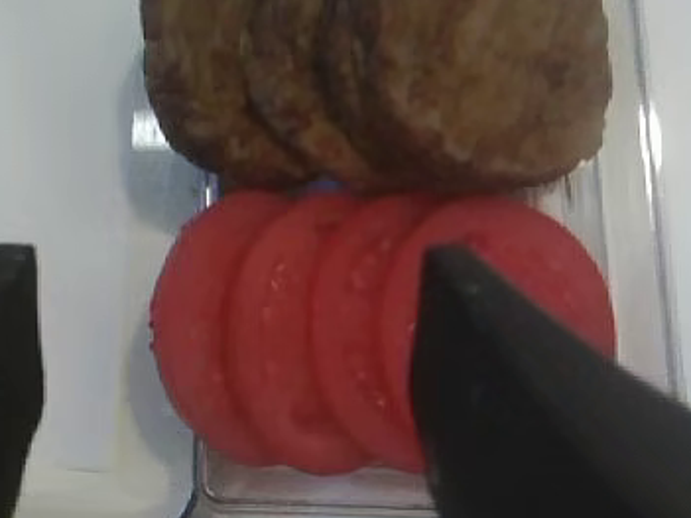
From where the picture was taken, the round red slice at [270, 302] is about 11.1 inches away.
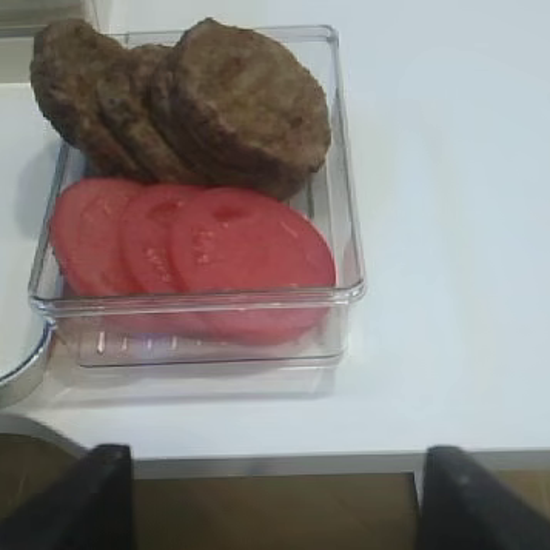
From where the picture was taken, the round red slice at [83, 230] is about 12.5 inches away.
